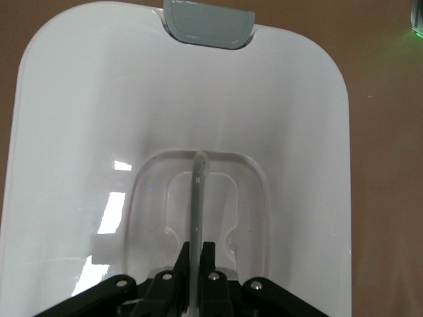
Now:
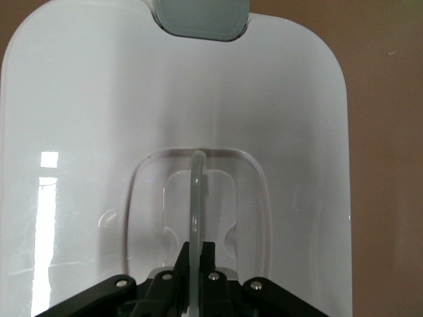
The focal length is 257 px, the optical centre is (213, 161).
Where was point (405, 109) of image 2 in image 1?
[377, 145]
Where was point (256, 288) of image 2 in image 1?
on the gripper
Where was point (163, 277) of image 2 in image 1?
on the gripper
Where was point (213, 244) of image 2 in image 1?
on the gripper
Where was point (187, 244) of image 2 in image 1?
on the gripper
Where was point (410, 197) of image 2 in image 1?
[375, 221]
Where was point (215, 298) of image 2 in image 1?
on the gripper
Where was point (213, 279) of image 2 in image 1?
on the gripper
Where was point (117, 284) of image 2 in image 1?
on the gripper
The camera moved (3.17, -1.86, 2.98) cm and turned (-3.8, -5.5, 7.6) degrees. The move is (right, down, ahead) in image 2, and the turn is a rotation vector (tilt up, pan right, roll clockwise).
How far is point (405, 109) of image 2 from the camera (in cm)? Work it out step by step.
Match in image 1: (377, 145)
Lens distortion: small
With the camera's turn undone = (377, 145) rotated by (3.8, 5.5, -7.6) degrees = (411, 101)
Shift in y = 101 - 109 = -8 px, too small to triangulate
Depth by eye ≈ 39.4 cm
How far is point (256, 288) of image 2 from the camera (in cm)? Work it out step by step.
Match in image 1: it moves with the camera, so can't triangulate
Depth by eye ≈ 10.7 cm
